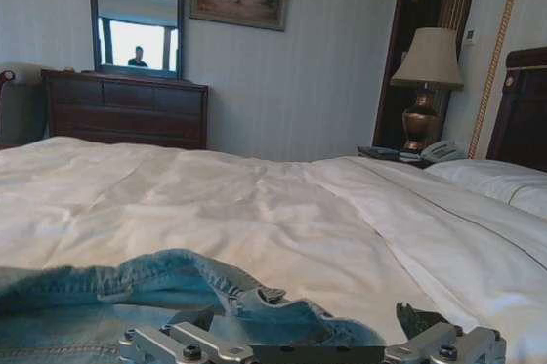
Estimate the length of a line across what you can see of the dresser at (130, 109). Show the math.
Real span ≈ 114.4 cm
Opposite edges: (47, 103), (206, 115)
Span in pixels = √((206 - 47)² + (115 - 103)²) = 159 px
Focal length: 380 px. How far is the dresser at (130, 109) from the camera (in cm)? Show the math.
Distance from the camera = focal length × real span / span in pixels = 380 × 114.4 / 159 = 273.4 cm
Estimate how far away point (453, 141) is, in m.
2.193
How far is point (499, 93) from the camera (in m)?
2.015
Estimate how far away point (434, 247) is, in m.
0.678
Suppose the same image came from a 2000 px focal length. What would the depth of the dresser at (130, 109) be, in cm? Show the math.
Distance from the camera = focal length × real span / span in pixels = 2000 × 114.4 / 159 = 1439.0 cm
